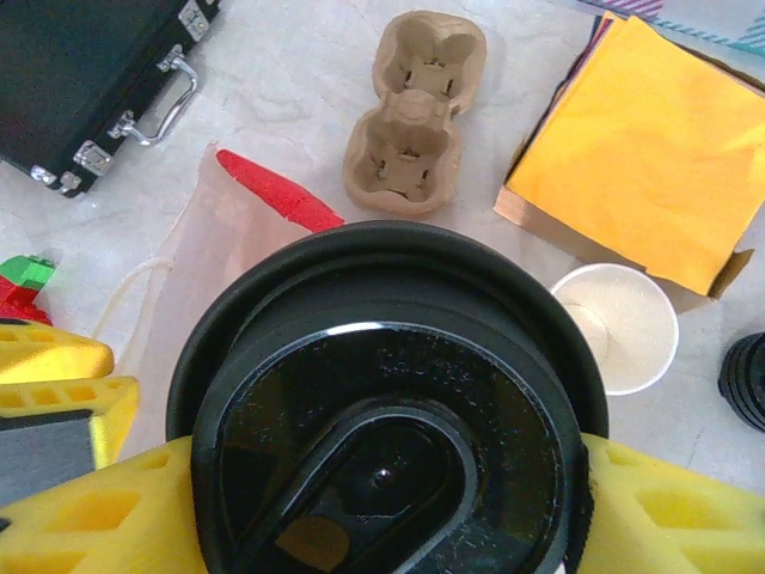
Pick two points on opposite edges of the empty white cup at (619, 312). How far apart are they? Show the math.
True size ≈ 8.5 cm
Endpoints: (593, 265), (657, 381)
Size in pixels = sqrt((657 - 593)^2 + (381 - 265)^2) = 132 px
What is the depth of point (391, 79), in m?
0.478
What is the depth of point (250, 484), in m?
0.080
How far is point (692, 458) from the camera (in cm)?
41.7
